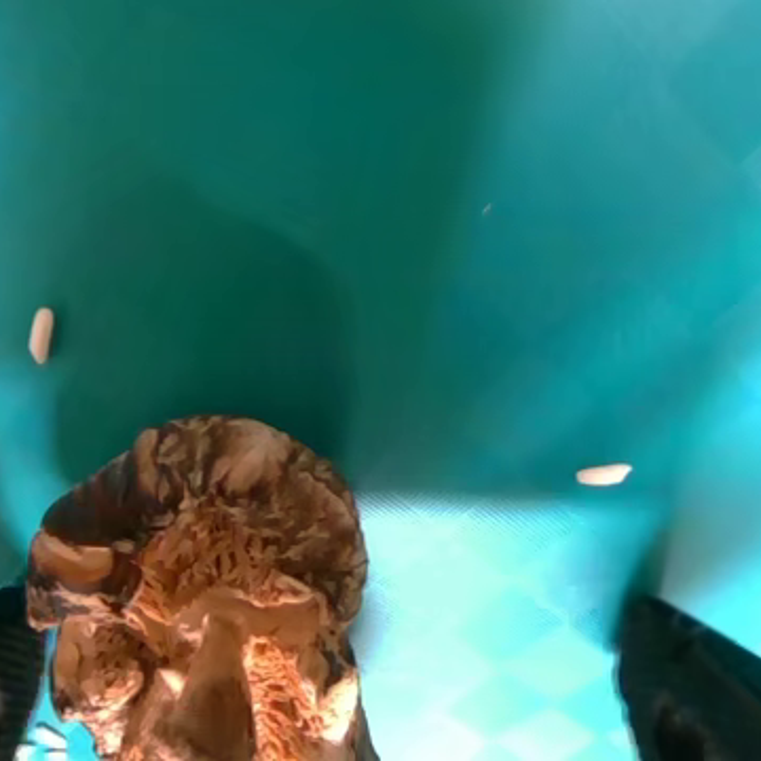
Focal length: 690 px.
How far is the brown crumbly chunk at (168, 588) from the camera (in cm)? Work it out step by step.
Physical size ≈ 3.5 cm
Edges: (28, 588), (362, 588)
Size in pixels = 362 − 28 = 334 px
Distance from the camera = focal length × physical size / size in pixels = 690 × 3.5 / 334 = 7.2 cm
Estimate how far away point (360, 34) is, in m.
0.061
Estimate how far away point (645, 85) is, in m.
0.063
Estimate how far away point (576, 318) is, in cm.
7.4
